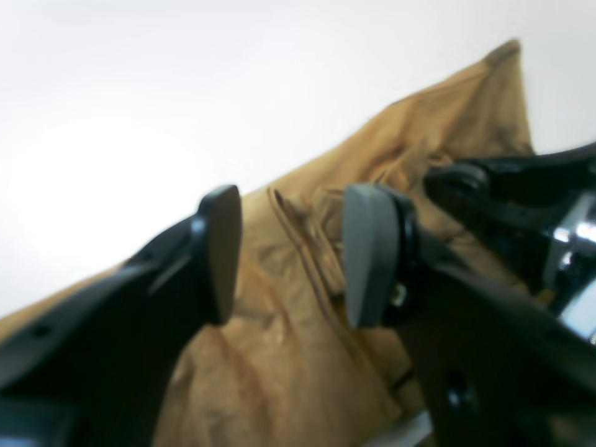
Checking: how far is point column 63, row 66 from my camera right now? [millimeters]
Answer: 228 millimeters.
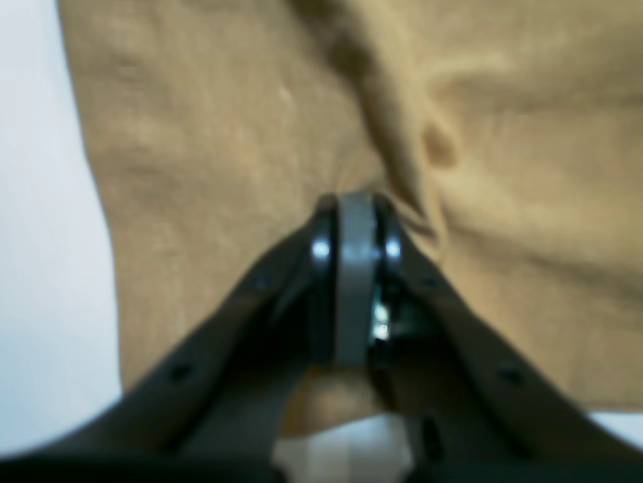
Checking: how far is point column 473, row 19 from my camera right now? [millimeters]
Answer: 124 millimeters.
